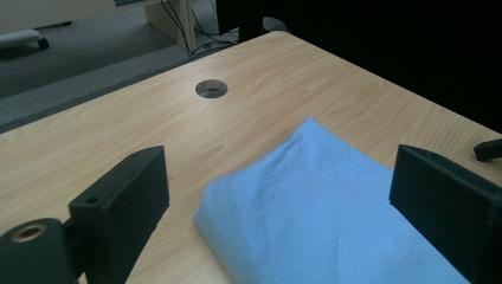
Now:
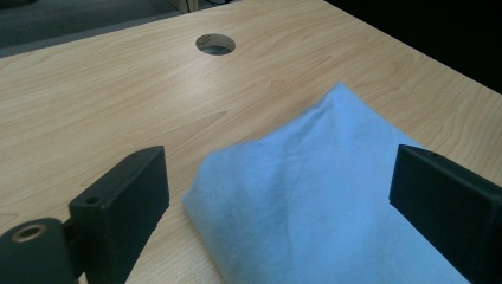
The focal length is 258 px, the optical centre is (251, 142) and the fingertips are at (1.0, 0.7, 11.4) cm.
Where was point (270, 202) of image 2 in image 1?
[254, 213]
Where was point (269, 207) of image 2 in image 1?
[253, 216]
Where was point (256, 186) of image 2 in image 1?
[243, 202]
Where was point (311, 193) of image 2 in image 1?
[284, 205]
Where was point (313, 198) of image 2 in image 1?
[284, 208]
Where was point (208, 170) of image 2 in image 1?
[210, 193]
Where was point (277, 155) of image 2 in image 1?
[257, 180]
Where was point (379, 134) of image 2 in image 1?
[340, 155]
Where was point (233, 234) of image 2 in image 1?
[229, 236]
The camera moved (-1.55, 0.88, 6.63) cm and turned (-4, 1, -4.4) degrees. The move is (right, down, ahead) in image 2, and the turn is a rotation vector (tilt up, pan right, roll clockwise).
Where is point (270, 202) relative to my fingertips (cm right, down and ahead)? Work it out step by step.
Match in image 1: (254, 213)
Lens distortion: small
Corrected for the turn = (254, 213) rotated by (4, -1, 4.4) degrees = (245, 194)
Disparity in x = 245 - 270 = -25 px
Pixels from centre = 245 - 251 = -6 px
Depth = (focal length × move right - pixels from centre × move ahead) / disparity = (258 × (-1.55) - (-6) × 6.63) / (-25) = (-399.9 - (-39.78)) / (-25) = -360.12 / (-25) = 14.4 cm
Right of the camera = (x - centre x) × depth / focal length = (270 - 251) × 14.4 / 258 = 1.1 cm
Down from the camera = (y - centre y) × depth / focal length = (202 - 142) × 14.4 / 258 = 3.3 cm
Offset = (right, down, depth) - fingertips = (1.1, 3.3, 14.4) - (1.0, 0.7, 11.4) = (0.1, 2.6, 3.0) cm
Would closing now pinch that exact spot? no
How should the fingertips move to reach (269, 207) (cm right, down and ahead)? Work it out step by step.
Match in image 1: (253, 216)
Lens distortion: small
Corrected for the turn = (253, 216) rotated by (4, -1, 4.4) degrees = (244, 197)
Disparity in x = 244 - 269 = -25 px
Pixels from centre = 244 - 251 = -7 px
Depth = (focal length × move right - pixels from centre × move ahead) / disparity = (258 × (-1.55) - (-7) × 6.63) / (-25) = (-399.9 - (-46.41)) / (-25) = -353.49 / (-25) = 14.1 cm
Right of the camera = (x - centre x) × depth / focal length = (269 - 251) × 14.1 / 258 = 1.0 cm
Down from the camera = (y - centre y) × depth / focal length = (207 - 142) × 14.1 / 258 = 3.6 cm
Offset = (right, down, depth) - fingertips = (1.0, 3.6, 14.1) - (1.0, 0.7, 11.4) = (0.0, 2.9, 2.7) cm
Would closing now pinch that exact spot? no
